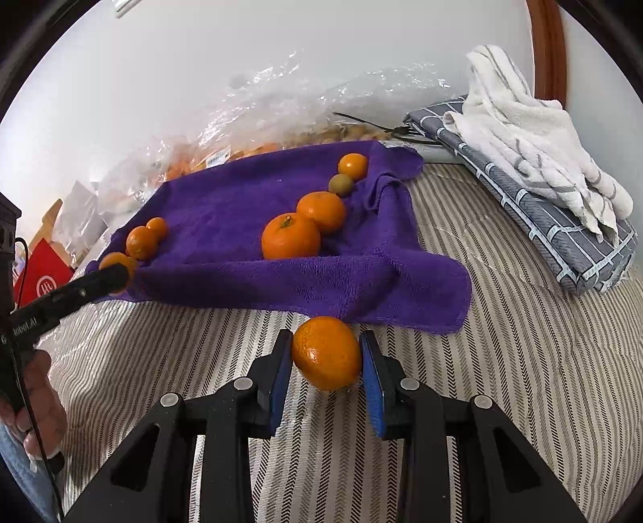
Depth of the spot at pixel (350, 132) from the viewer in cm? Number only.
32.2
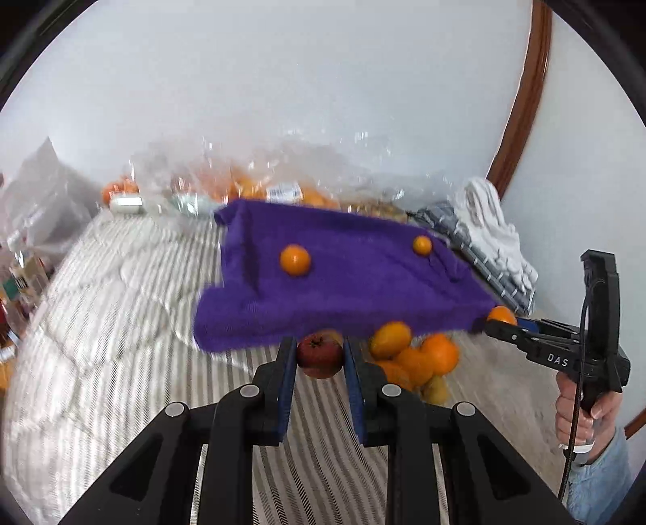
Depth of the spot at pixel (171, 314) from the viewer in cm? Number only.
18.8
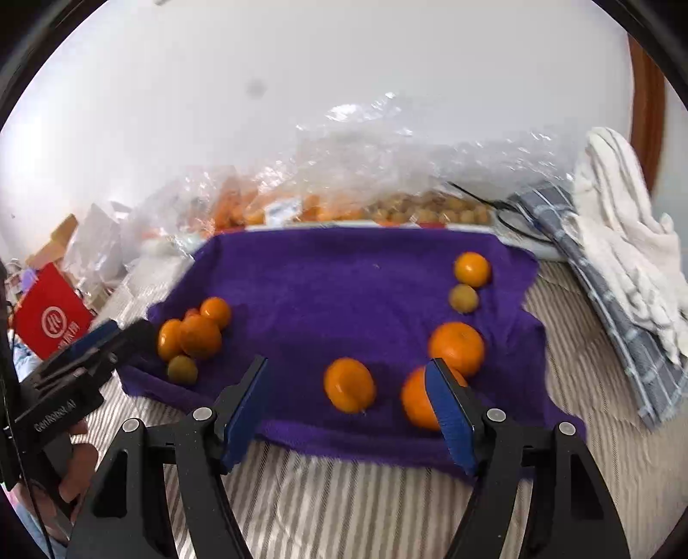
Depth of the spot at pixel (122, 342) from the viewer in cm? Number only.
10.8
